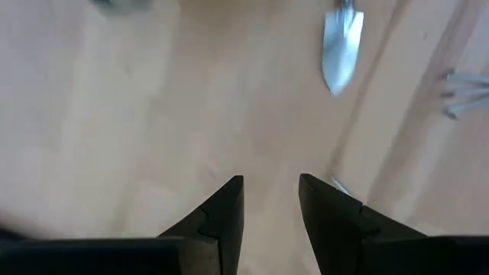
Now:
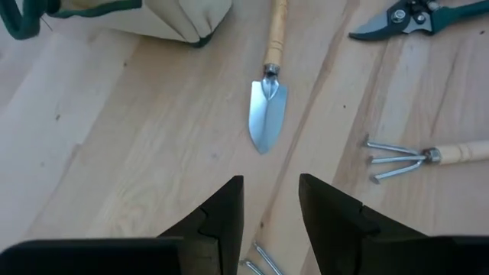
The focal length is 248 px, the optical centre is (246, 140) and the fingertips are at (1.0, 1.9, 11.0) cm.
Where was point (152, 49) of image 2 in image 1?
out of view
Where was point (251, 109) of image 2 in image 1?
[325, 47]
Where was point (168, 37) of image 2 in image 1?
out of view
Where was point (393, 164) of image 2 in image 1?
[472, 97]
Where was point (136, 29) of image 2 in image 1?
out of view
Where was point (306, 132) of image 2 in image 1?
[380, 68]
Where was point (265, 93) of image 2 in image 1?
[339, 26]
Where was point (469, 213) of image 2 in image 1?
out of view
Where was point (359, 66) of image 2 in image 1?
out of view
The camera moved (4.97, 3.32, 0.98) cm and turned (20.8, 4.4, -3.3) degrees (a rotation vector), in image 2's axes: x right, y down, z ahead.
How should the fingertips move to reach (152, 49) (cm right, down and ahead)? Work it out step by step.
Match in image 1: out of view, so can't triangulate
Depth by eye ≈ 25.3 cm
Right of the camera ≈ -9.7 cm
Down from the camera ≈ -9.4 cm
Offset = (right, down, depth) - fingertips = (-9.7, -9.4, 25.3) - (1.0, 1.9, 11.0) = (-10.7, -11.3, 14.3) cm
Would the fingertips close on that exact spot? no
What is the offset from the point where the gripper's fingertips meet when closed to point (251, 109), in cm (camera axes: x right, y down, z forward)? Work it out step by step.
Match in image 1: (325, 47)
Lens distortion: small
Without the rotation = (325, 47) rotated by (-20.8, -4.4, 3.3) degrees = (303, 146)
Shift in x = 303 - 251 = 52 px
Pixels from centre = 303 - 246 = 57 px
Depth = (focal length * move right - pixels from centre * move ahead) / shift = (248 * 4.97 - 57 * 0.98) / 52 = (1232.56 - 55.86) / 52 = 1176.7 / 52 = 22.6 cm
Right of the camera = (x - centre x) * depth / focal length = (251 - 246) * 22.6 / 248 = 0.5 cm
Down from the camera = (y - centre y) * depth / focal length = (109 - 140) * 22.6 / 248 = -2.8 cm
Offset = (right, down, depth) - fingertips = (0.5, -2.8, 22.6) - (1.0, 1.9, 11.0) = (-0.5, -4.7, 11.6) cm
Would the fingertips close on that exact spot? no
